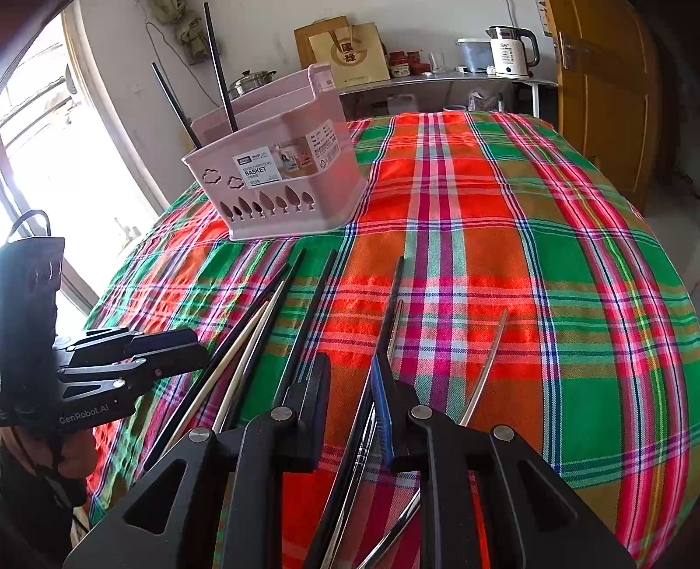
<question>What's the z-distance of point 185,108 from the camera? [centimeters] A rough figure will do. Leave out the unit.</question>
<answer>106</answer>
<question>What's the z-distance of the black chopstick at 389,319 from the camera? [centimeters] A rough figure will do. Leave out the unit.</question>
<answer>15</answer>
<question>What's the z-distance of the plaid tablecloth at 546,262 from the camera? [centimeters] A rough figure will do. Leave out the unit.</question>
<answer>14</answer>
